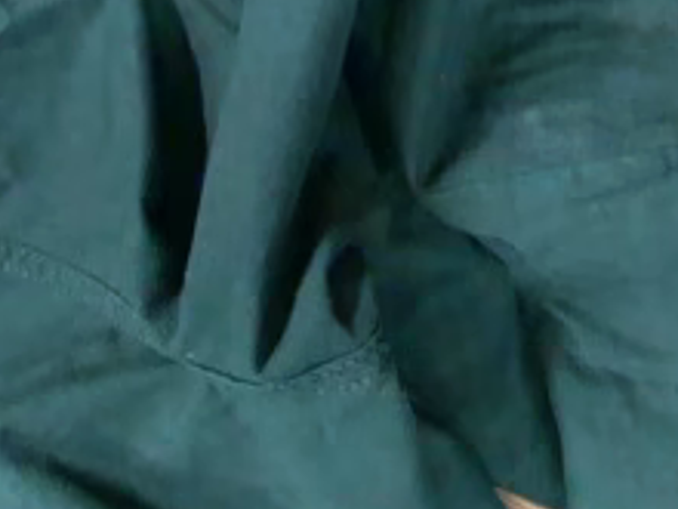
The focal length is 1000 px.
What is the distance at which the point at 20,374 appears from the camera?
29.8 cm

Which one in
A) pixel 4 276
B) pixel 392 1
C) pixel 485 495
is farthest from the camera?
pixel 4 276

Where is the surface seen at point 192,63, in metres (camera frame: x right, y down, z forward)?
(-0.038, -0.050, 0.265)

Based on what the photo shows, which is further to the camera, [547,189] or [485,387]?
[485,387]

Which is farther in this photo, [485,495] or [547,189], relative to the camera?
[485,495]

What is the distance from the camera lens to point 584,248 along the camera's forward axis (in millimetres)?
227

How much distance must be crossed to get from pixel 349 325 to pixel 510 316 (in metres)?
0.07

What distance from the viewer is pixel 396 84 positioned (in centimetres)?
22.8

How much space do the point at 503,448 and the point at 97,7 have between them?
0.523 feet

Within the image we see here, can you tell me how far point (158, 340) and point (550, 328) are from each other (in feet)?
0.34

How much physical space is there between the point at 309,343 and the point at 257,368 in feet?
0.04

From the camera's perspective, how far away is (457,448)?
27.0cm

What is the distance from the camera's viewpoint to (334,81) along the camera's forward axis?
8.12 inches

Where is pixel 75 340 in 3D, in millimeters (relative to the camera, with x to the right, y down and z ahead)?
(-73, 24, 286)

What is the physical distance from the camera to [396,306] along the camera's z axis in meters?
0.27

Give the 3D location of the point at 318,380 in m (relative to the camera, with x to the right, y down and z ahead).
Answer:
(-0.004, 0.028, 0.226)

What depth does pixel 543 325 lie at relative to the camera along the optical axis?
264mm

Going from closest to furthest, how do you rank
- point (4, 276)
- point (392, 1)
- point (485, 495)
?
1. point (392, 1)
2. point (485, 495)
3. point (4, 276)

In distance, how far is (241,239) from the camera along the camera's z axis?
0.21 m

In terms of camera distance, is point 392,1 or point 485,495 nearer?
point 392,1

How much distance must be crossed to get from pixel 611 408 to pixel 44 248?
162 millimetres

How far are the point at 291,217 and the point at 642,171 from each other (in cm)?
7.7

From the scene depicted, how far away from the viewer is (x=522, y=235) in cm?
23.1
